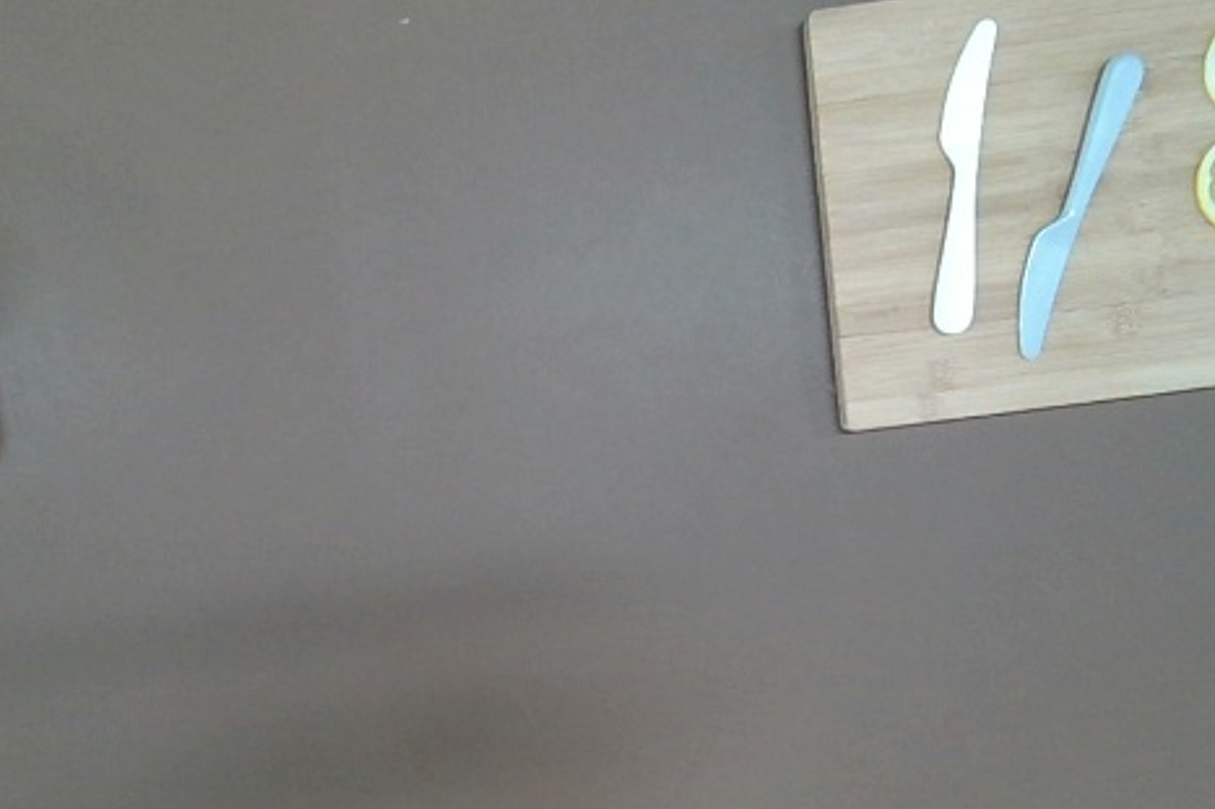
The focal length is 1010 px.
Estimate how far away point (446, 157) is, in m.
0.594
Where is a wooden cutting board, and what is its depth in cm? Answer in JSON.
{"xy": [1169, 305], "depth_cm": 58.3}
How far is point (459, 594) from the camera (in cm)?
62.9
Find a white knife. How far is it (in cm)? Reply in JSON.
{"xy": [966, 92], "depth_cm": 56.7}
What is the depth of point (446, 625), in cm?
63.2
